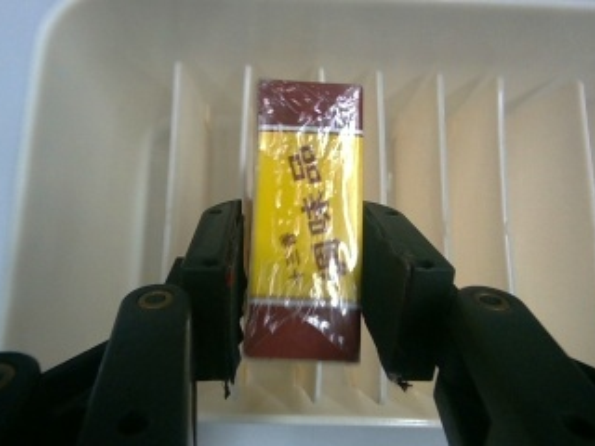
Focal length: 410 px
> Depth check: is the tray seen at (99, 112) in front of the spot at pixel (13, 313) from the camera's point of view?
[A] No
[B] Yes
[A] No
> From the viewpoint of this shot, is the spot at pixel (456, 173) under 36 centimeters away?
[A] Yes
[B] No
[A] Yes
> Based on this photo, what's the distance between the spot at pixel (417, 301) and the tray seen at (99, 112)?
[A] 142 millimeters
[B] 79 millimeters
[A] 142 millimeters
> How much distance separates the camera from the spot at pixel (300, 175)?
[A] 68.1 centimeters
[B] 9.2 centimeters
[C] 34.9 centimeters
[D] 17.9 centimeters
[B] 9.2 centimeters
